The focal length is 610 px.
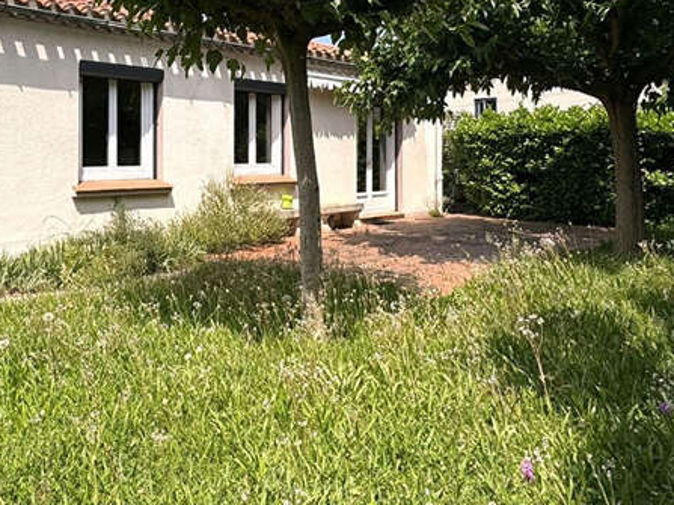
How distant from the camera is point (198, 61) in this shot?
15.1 ft

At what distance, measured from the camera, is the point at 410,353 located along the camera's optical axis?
14.4ft

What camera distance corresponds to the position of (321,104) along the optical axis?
12492 millimetres

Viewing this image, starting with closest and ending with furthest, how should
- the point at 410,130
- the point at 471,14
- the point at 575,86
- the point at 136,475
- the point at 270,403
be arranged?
the point at 136,475 → the point at 270,403 → the point at 471,14 → the point at 575,86 → the point at 410,130

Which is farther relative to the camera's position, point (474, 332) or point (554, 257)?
point (554, 257)

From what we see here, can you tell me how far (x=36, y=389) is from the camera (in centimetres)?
370

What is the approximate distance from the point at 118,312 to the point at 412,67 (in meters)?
5.41

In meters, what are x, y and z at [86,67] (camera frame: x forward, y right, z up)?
(7.93, -3.61, 2.66)

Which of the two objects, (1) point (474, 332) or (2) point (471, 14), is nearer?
(1) point (474, 332)

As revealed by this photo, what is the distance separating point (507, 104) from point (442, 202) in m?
15.9

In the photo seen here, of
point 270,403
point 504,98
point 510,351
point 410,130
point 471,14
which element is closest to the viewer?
point 270,403

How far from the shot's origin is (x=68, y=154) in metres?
7.97

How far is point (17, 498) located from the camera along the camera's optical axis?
2.70m

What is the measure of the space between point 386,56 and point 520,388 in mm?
6093

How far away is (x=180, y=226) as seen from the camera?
30.1ft

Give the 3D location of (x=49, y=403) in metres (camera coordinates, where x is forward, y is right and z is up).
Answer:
(3.57, -1.73, -0.87)

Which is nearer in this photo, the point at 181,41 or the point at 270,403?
the point at 270,403

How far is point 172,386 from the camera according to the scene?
12.5ft

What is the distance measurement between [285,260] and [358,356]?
4.25 m

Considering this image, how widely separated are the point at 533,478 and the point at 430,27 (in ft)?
16.7

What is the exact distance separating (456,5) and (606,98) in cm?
374

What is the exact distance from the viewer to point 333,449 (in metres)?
3.22

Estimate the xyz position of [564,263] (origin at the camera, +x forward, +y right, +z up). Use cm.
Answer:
(766, 248, -1)
